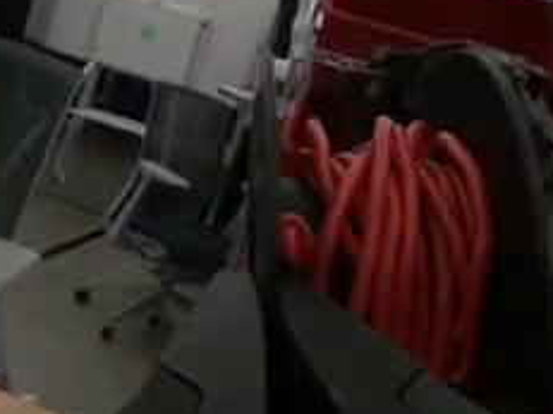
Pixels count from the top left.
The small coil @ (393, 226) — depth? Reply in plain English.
The small coil @ (393, 226) sits about 0.12 m away.
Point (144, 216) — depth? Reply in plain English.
Point (144, 216) sits about 3.20 m away.
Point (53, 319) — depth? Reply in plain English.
Point (53, 319) sits about 3.03 m away.
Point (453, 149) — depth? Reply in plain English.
Point (453, 149) sits about 0.13 m away.
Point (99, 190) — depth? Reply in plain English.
Point (99, 190) sits about 4.55 m away.
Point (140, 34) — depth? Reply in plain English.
Point (140, 34) sits about 4.72 m away.
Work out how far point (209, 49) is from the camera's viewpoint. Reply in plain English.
4.70 m.
